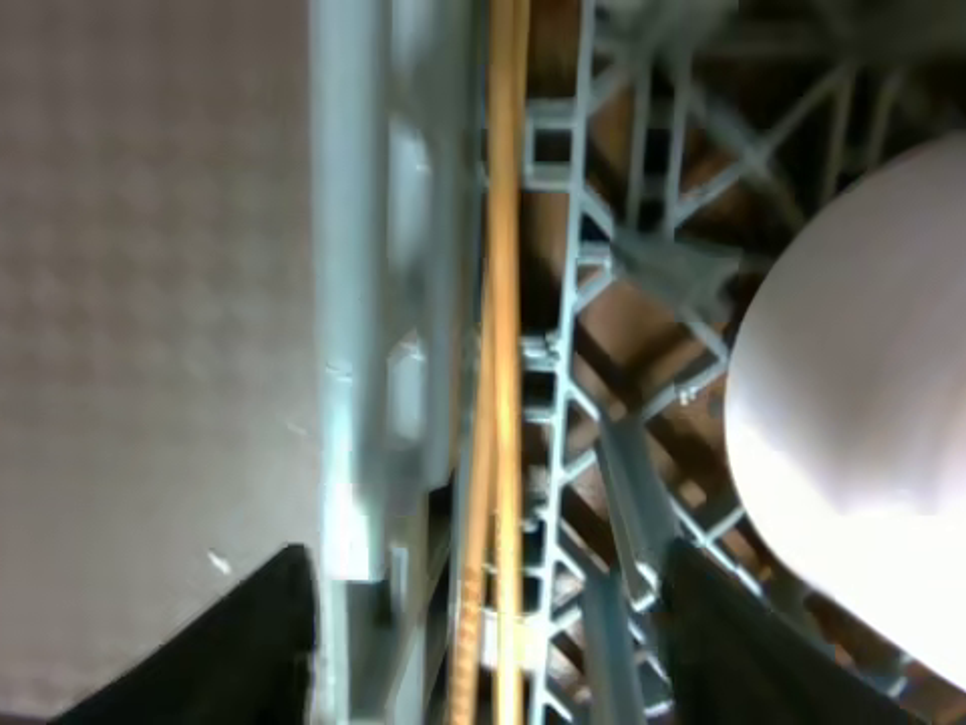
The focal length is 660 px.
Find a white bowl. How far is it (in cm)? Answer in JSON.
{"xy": [924, 405], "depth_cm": 10.4}
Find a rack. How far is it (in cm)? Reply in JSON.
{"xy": [371, 303], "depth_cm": 10.3}
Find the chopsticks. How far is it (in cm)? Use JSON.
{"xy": [502, 303], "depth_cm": 16.8}
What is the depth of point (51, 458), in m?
0.228
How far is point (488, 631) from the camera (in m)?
0.212
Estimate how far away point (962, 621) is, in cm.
11.1
